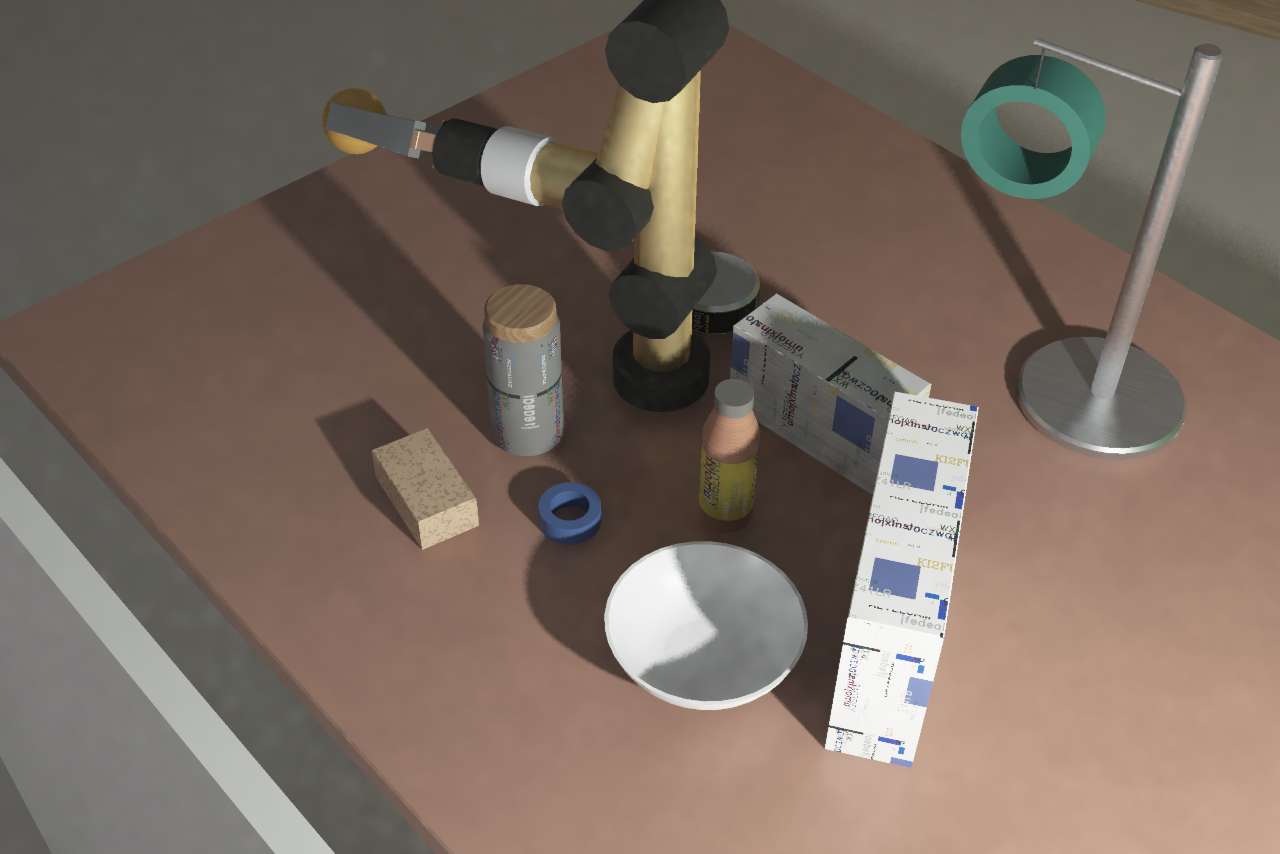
**So how far away from us is the bottle located at column 729, row 459 in this picture?
(A) 205 cm
(B) 120 cm**
B

**Report the depth value at the point at column 1190, row 277.
(A) 1271 cm
(B) 587 cm
(C) 271 cm**
C

**For the log: distance between the bottle located at column 729, row 459 and the point at column 593, row 244?
(A) 8 cm
(B) 20 cm
(C) 13 cm
(D) 32 cm**
B

**Say which is more distant from the camera: the point at column 748, row 701 or the point at column 1002, row 156.
(A) the point at column 748, row 701
(B) the point at column 1002, row 156**
B

**Depth order question: does the jar located at column 523, row 369 come after the point at column 554, row 54 going away from the camera?
(A) No
(B) Yes**
A

**Estimate the camera's range to the box located at column 425, row 488.
(A) 222 cm
(B) 124 cm
(C) 397 cm**
B

